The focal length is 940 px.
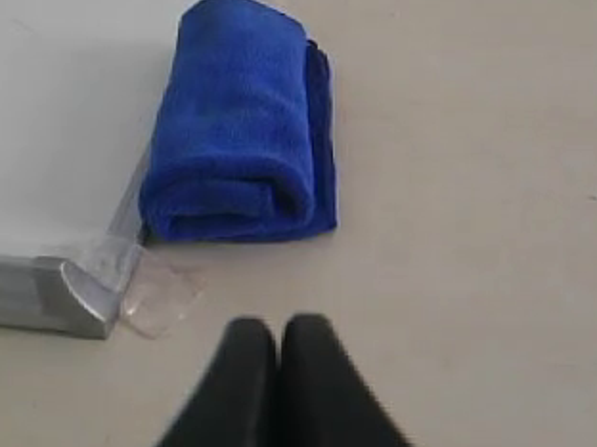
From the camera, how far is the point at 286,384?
0.323 feet

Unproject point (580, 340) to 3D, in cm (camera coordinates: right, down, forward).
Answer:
(10.3, 4.3, 35.5)

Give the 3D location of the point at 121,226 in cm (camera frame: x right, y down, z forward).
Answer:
(-7.5, 0.1, 39.8)

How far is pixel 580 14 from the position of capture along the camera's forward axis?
0.538 metres

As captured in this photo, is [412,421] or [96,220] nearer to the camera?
[412,421]

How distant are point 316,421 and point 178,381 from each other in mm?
258

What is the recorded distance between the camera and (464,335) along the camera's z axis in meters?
0.357

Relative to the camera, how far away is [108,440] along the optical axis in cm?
32.5

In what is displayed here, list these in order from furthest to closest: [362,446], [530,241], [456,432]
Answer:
[530,241] > [456,432] > [362,446]

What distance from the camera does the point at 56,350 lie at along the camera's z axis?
35.7cm

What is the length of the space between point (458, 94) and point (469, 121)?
2.3 centimetres

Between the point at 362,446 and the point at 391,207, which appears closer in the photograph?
the point at 362,446

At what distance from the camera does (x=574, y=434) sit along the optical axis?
0.324 m

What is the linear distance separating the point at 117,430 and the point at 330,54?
255mm

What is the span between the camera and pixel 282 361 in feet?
0.341

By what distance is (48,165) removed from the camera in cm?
43.7

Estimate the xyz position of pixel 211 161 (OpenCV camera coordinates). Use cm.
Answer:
(-3.5, -2.5, 37.5)

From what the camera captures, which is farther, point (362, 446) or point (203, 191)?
point (203, 191)

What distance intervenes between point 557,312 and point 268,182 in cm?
12.2

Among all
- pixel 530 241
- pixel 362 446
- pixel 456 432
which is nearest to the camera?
pixel 362 446

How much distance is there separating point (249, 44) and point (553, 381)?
0.206 meters

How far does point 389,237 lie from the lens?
0.398 m

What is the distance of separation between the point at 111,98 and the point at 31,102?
4.1 cm
